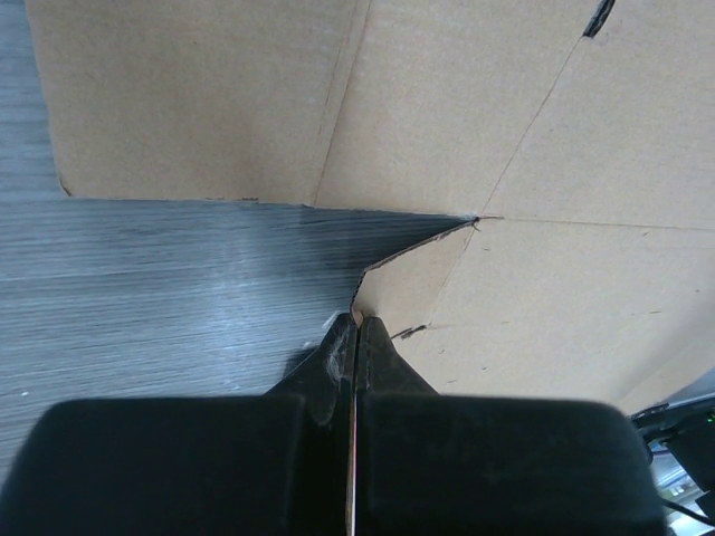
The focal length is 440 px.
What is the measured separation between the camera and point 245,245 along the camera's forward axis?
0.429 ft

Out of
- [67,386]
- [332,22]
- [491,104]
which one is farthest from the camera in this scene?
[67,386]

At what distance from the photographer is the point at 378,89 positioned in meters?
0.11

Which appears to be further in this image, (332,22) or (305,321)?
(305,321)

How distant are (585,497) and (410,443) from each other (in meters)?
0.01

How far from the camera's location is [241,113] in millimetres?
101

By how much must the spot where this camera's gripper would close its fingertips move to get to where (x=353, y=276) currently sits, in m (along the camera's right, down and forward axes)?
(0.001, -0.015, 0.006)

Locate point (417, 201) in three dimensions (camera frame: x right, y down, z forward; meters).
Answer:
(0.019, -0.022, 0.139)

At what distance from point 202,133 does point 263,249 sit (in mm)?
42

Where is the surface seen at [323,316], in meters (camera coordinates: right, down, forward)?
(-0.013, 0.018, 0.166)

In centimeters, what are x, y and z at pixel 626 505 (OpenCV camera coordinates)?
(1.8, 1.6, 3.0)

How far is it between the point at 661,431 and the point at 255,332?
0.50 meters

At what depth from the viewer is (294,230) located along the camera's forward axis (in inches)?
5.23

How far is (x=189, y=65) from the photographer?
0.09 metres

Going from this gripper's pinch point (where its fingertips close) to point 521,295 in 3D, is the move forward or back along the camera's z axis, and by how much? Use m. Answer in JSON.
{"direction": "forward", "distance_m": 0.046}

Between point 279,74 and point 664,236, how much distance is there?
190 mm

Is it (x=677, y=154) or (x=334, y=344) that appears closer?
(x=334, y=344)

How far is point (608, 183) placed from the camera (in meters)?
0.16

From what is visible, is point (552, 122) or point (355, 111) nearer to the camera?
point (355, 111)

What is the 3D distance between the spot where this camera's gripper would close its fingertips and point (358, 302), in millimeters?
14

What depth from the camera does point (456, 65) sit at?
0.361ft

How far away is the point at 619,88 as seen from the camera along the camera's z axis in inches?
5.17

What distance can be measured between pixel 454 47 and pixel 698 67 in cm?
8.8

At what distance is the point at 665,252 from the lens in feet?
0.69

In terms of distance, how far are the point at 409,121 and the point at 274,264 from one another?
0.06 meters

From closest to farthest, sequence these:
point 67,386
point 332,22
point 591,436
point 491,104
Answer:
point 591,436 < point 332,22 < point 491,104 < point 67,386

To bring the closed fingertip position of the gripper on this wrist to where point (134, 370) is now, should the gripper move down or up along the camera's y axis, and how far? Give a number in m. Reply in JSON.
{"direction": "down", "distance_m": 0.019}
